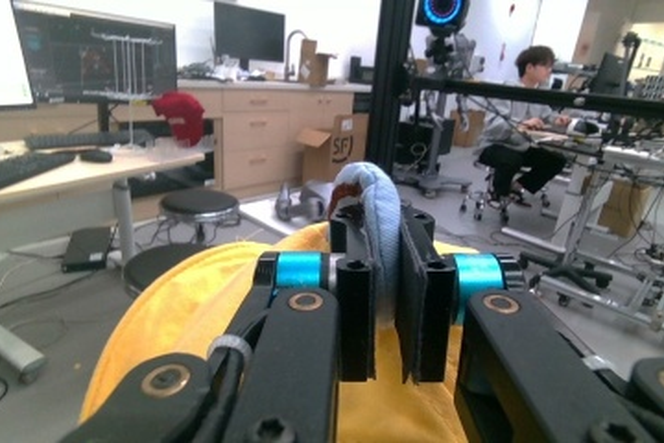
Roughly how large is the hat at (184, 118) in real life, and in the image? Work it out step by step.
Real span: about 20.0 cm
Edges: (166, 93), (200, 139)
Span in pixels = sqrt((200 - 166)^2 + (139 - 93)^2) = 57 px
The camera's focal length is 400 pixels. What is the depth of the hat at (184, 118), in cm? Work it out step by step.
Depth = focal length * real span / span in pixels = 400 * 20.0 / 57 = 140.4 cm
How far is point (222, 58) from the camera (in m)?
2.964
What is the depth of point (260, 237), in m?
2.437
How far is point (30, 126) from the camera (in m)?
1.938
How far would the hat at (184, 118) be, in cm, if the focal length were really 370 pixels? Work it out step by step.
Depth = focal length * real span / span in pixels = 370 * 20.0 / 57 = 129.8 cm
